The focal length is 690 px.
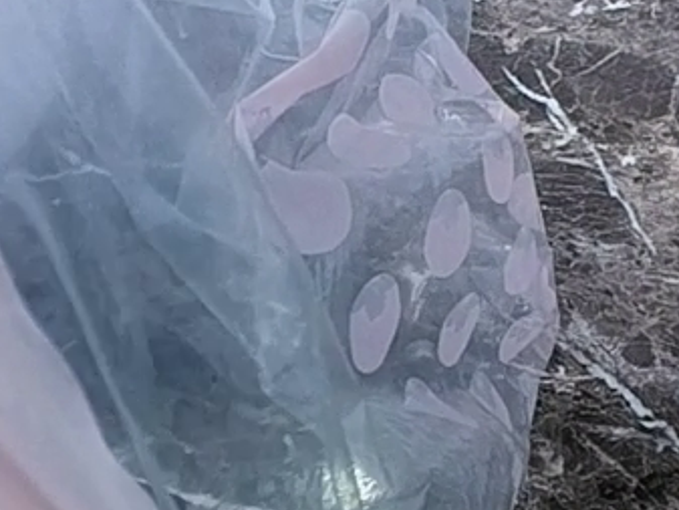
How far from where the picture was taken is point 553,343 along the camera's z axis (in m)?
0.324

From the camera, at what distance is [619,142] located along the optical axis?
376 millimetres

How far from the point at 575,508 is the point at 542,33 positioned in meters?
0.312

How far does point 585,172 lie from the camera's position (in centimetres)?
37.3

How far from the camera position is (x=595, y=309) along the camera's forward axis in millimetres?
326

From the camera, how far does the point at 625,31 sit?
422mm

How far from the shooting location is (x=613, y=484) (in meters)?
0.276

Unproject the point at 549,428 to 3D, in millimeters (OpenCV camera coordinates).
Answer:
(98, 77, 302)

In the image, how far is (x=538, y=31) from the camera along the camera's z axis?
0.450 meters

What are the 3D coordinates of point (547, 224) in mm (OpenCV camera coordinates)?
(112, -18, 364)

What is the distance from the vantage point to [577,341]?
0.321 meters

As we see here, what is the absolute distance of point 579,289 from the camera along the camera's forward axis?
1.103ft

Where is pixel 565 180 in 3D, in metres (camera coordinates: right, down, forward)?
(0.127, -0.043, 0.375)
